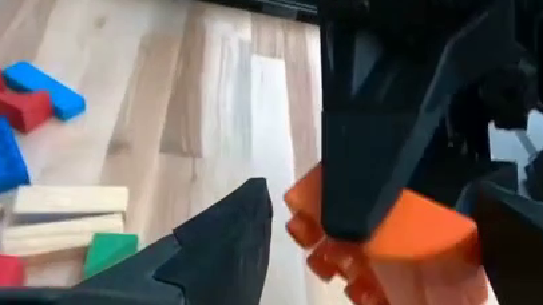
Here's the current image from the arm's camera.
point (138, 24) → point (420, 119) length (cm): 50.9
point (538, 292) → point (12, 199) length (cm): 37.8
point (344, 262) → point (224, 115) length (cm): 38.5
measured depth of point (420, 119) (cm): 10.7
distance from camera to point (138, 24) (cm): 55.2
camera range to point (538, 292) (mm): 74
